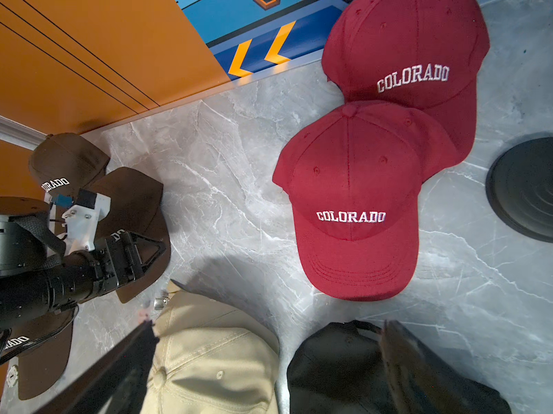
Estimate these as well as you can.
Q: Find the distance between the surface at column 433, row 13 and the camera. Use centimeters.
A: 26.4 centimeters
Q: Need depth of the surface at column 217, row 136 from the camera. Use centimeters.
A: 46.4 centimeters
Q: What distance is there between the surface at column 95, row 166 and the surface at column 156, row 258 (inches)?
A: 13.5 inches
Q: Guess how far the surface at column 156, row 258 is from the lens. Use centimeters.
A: 36.5 centimeters
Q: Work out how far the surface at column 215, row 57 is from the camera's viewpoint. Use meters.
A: 0.449 meters
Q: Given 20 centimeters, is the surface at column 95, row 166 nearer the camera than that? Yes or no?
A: no
